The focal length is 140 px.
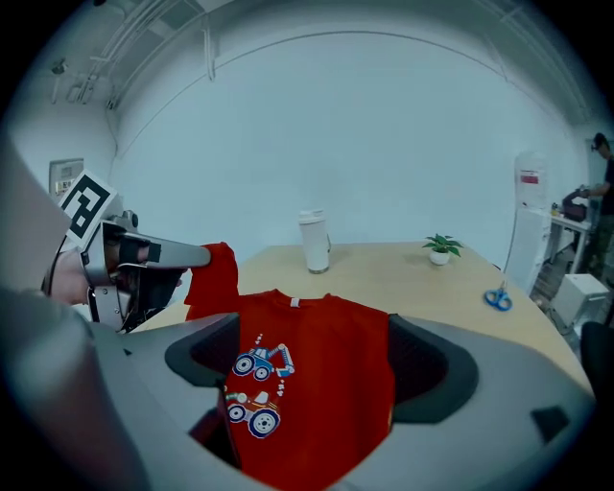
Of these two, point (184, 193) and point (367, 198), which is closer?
point (367, 198)

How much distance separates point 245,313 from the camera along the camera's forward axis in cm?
30.1

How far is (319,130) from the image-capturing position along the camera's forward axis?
64.6cm

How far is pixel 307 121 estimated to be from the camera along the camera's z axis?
0.635 meters

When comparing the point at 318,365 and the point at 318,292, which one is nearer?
the point at 318,365

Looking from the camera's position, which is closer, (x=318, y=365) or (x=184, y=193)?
(x=318, y=365)

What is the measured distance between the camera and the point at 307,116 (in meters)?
0.626

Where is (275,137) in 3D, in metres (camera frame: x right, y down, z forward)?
(-0.174, -0.591, 0.682)

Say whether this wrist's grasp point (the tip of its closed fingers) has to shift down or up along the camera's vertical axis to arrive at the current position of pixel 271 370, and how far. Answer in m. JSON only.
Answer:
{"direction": "down", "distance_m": 0.138}

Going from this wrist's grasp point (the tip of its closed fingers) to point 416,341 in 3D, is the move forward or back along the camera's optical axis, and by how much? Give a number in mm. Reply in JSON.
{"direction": "back", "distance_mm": 47}

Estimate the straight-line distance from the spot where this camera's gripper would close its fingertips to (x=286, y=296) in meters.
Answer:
0.255

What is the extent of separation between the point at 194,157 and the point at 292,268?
3.386ft

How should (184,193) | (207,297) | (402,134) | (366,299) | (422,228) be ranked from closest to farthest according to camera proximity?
(207,297) → (366,299) → (402,134) → (422,228) → (184,193)

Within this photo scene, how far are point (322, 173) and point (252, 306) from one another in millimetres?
691

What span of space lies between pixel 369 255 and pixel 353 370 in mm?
418

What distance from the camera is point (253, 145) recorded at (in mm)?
706

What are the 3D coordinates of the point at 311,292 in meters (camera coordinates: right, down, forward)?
(0.010, 0.122, 0.368)

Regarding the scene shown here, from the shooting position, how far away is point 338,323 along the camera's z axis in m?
0.242

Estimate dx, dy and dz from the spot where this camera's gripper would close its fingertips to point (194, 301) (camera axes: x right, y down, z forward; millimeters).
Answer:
(-140, 21, 47)

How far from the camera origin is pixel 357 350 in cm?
18.4

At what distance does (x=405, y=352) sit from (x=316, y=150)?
834 millimetres

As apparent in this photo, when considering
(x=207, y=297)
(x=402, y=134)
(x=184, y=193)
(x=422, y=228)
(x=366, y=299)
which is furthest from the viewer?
(x=184, y=193)

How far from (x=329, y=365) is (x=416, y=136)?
3.396ft

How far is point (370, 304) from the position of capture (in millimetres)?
286

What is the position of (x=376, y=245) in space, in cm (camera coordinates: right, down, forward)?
(29.5, 0.4, 58.8)

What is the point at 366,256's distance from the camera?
0.512 metres

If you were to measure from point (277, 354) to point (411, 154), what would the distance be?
995 mm
